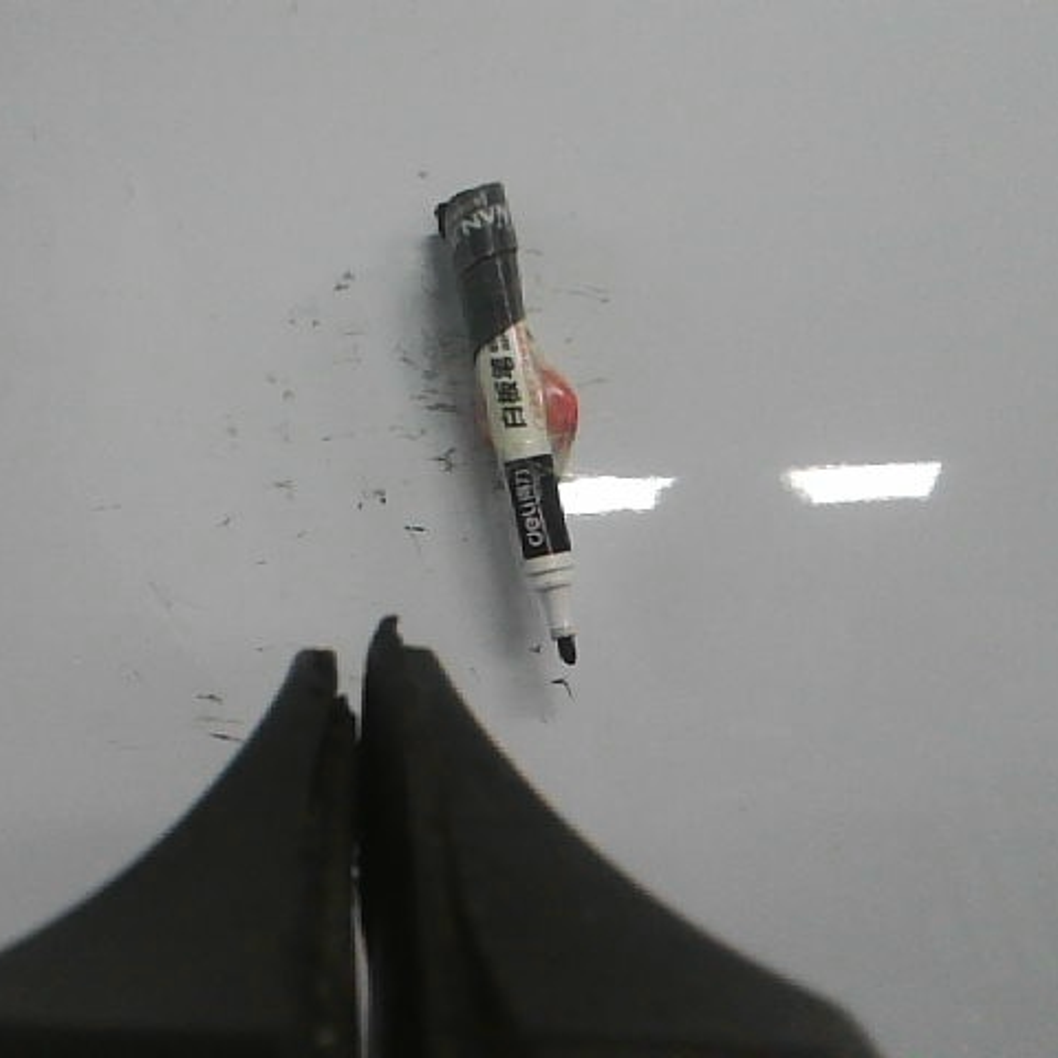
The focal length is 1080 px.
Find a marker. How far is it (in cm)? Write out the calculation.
Position in the image: (472, 221)
Edge pixels: (489, 434), (545, 420)
Size in the image = √((545 - 489)² + (434 - 420)²) = 58 px
Physical size ≈ 1.6 cm
Depth = focal length · physical size / size in the image = 1080 · 1.6 / 58 = 29.8 cm
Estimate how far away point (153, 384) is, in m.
0.339
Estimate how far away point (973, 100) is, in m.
0.322
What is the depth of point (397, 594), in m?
0.325
